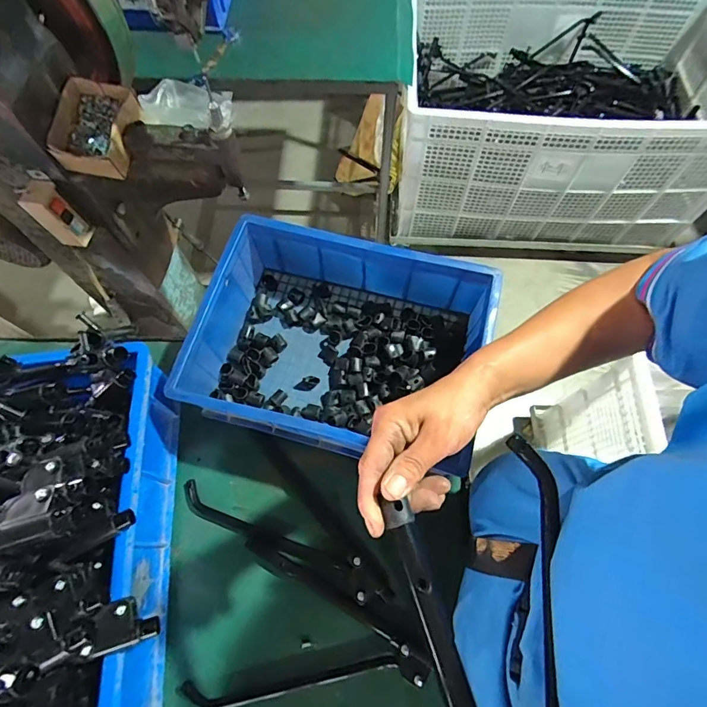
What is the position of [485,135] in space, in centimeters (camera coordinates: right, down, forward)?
(37.4, -61.6, 121.3)

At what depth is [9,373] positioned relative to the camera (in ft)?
1.459

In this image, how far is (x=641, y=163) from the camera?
1.220 meters

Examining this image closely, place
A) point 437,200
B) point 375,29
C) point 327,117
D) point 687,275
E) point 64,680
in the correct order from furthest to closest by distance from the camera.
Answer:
1. point 327,117
2. point 437,200
3. point 375,29
4. point 64,680
5. point 687,275

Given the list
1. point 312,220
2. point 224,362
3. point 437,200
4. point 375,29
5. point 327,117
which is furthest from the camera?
point 327,117

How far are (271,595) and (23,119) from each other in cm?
76.0

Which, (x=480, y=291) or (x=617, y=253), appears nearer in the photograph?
(x=480, y=291)

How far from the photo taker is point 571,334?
35.8 centimetres

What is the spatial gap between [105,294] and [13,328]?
0.332m

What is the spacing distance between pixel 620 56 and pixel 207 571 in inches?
78.25

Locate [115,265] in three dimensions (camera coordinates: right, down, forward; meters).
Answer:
(-0.526, -0.194, 0.947)

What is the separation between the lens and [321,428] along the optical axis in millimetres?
546

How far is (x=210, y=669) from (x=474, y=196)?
143.0 cm

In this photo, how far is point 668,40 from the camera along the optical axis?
1.407 metres

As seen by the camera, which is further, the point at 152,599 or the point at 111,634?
the point at 152,599

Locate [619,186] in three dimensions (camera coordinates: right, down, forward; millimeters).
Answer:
(818, -514, 1318)

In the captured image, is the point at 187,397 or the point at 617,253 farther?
the point at 617,253

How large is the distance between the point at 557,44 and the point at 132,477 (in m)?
1.901

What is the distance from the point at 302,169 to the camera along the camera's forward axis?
205.5 centimetres

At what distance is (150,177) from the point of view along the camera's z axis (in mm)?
756

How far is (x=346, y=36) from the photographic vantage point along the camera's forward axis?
1.084 meters

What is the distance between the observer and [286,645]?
576 millimetres

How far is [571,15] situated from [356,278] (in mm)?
1436
